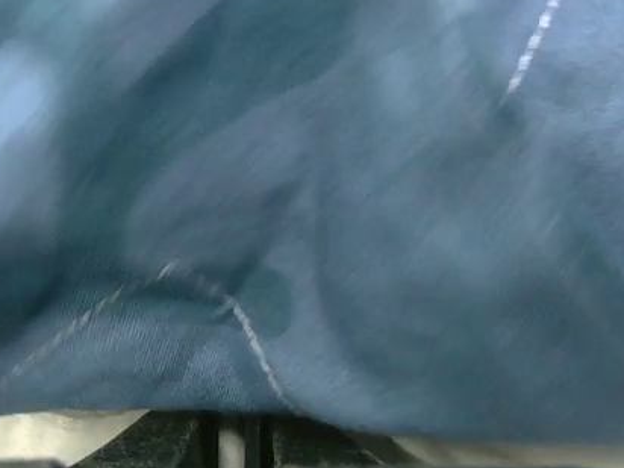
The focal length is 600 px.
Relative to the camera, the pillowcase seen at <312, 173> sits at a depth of 4.0 in.
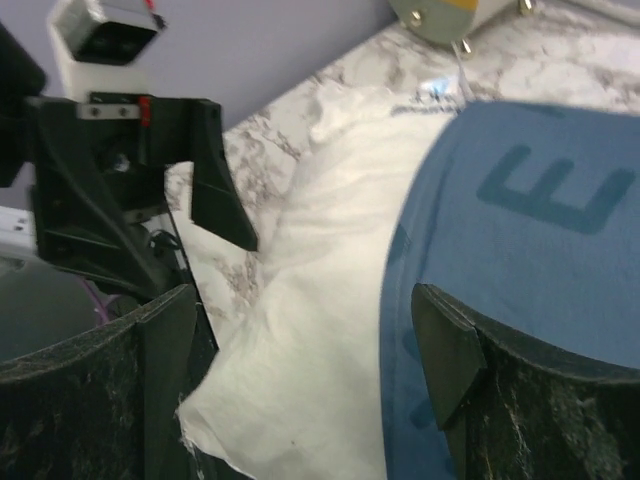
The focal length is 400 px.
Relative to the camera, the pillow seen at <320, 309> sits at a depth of 8.7 in.
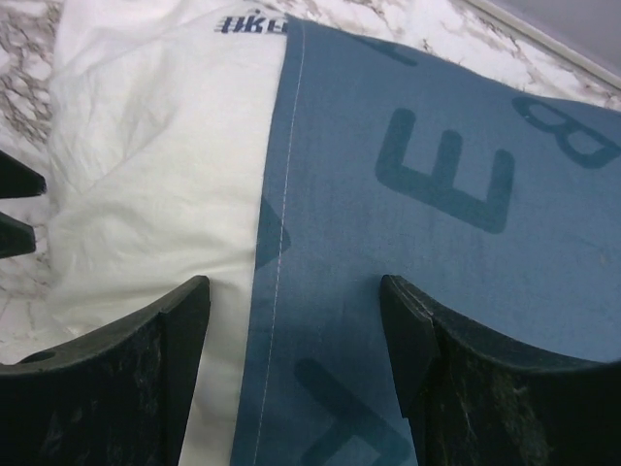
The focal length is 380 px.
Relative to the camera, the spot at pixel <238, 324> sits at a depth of 5.9 in.
